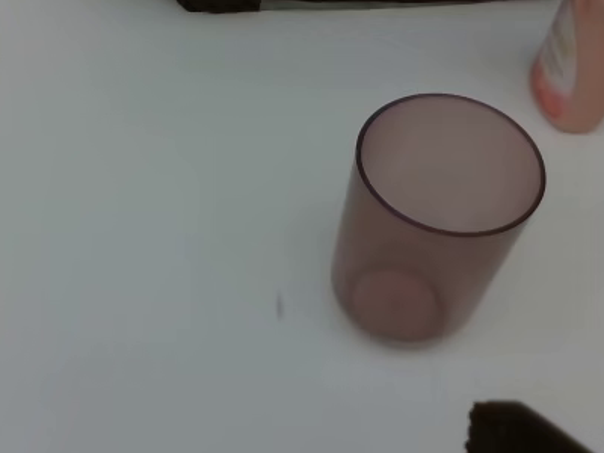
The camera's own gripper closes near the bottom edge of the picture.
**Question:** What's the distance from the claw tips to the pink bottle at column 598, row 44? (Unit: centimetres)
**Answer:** Something like 38.0 centimetres.

